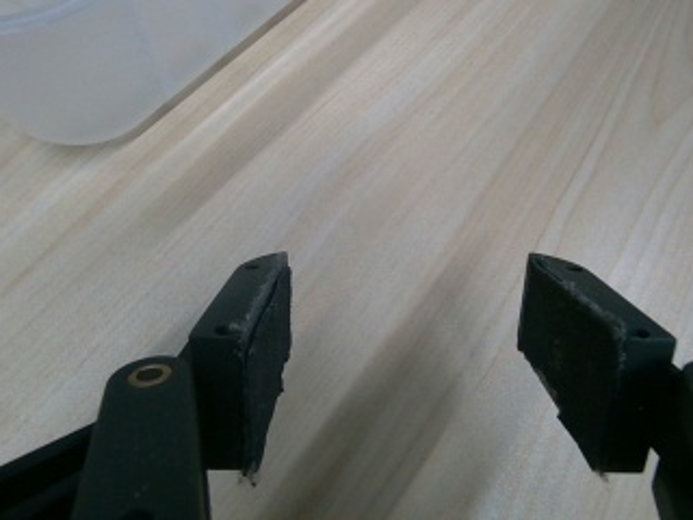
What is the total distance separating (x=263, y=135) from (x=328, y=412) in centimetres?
8.5

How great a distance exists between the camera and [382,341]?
0.127 meters

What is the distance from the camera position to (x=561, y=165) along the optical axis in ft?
0.503

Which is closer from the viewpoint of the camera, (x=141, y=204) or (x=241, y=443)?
(x=241, y=443)

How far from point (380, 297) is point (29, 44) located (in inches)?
3.79

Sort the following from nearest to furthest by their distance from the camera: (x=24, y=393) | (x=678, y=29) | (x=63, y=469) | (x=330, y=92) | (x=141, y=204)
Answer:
(x=63, y=469)
(x=24, y=393)
(x=141, y=204)
(x=330, y=92)
(x=678, y=29)

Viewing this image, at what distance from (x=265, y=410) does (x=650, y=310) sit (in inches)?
4.69

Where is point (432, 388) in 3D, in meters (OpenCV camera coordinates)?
(0.023, 0.034, 0.123)

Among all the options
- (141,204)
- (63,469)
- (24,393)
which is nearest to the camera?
(63,469)

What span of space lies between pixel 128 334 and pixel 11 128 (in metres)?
0.074

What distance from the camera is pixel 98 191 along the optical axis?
136 millimetres

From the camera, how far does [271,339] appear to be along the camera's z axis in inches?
3.40

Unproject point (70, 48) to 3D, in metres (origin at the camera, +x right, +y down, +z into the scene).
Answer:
(-0.058, -0.044, 0.101)

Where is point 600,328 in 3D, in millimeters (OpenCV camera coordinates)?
(37, 10, 67)

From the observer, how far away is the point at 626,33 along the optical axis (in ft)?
0.589

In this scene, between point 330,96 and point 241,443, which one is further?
point 330,96

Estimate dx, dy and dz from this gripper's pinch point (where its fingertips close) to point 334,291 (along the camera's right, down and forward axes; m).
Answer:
(-0.018, 0.001, 0.018)

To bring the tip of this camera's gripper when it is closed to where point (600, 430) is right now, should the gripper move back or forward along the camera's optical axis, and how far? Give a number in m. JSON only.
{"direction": "back", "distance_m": 0.046}

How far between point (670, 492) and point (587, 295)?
0.093 ft

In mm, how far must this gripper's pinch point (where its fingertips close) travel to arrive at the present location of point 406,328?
19

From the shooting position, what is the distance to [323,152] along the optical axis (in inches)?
5.80

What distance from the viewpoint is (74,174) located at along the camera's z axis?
0.450ft

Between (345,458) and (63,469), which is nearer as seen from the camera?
(63,469)

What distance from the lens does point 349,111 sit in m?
0.154

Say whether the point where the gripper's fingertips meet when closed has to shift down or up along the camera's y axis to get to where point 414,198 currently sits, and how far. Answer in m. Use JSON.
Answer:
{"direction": "up", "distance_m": 0.026}

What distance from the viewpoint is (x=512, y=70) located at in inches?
6.57

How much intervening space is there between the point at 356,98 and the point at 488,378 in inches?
3.83
